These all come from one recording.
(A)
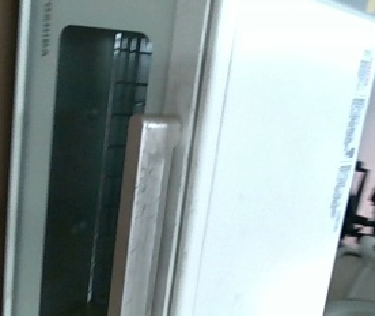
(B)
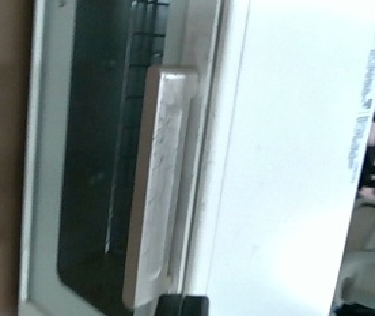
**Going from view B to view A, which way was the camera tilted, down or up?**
up

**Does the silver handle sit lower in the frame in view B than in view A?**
no

